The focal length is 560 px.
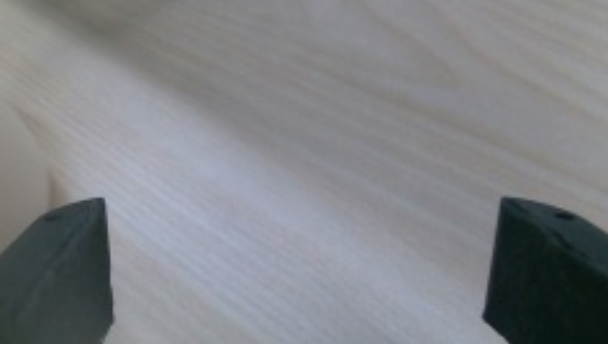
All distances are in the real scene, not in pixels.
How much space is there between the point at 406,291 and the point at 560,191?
0.181ft

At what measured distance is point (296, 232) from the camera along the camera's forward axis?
0.528ft

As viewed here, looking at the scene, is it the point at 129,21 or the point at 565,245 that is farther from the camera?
the point at 129,21

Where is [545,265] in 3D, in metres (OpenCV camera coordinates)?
(0.036, 0.014, 0.088)

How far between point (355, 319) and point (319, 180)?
1.70 inches

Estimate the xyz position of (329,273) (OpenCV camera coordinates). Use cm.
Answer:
(0.7, 2.8, 15.4)

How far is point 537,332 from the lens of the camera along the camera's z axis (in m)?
0.090

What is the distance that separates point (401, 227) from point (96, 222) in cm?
9.5

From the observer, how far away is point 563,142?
0.176 metres

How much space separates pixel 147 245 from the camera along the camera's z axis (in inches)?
6.25

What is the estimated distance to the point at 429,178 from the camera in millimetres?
170

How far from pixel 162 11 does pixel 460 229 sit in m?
0.132

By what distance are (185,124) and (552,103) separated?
0.116m

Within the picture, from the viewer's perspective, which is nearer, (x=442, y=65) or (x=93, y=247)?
(x=93, y=247)

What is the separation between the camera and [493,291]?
102 mm

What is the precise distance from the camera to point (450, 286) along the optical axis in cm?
15.2

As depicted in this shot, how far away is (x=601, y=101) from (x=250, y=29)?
117 mm

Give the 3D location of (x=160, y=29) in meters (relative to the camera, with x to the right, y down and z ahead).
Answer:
(-0.053, -0.052, 0.204)

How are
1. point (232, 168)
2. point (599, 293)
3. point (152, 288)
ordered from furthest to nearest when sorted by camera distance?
point (232, 168), point (152, 288), point (599, 293)

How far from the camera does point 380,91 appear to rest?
187 millimetres

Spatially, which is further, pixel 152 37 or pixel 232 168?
pixel 152 37

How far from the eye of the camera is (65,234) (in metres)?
0.081

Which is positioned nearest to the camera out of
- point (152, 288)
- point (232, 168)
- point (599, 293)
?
point (599, 293)
